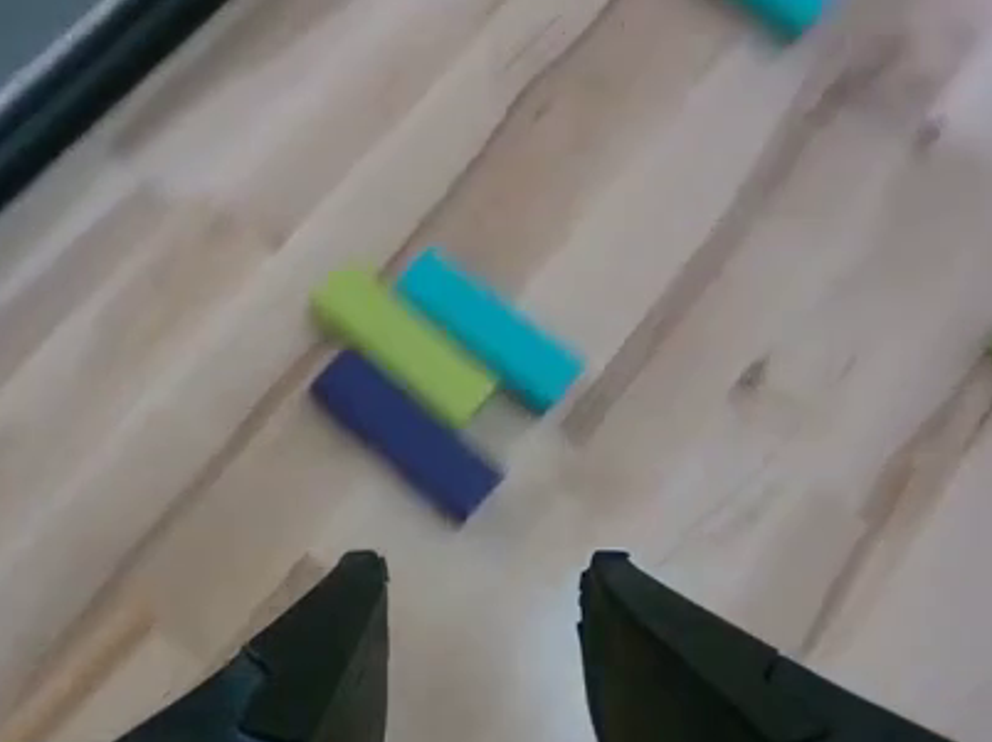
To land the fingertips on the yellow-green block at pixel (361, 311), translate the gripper 3.1 centimetres to the left, 0.0 centimetres up and 20.5 centimetres forward.
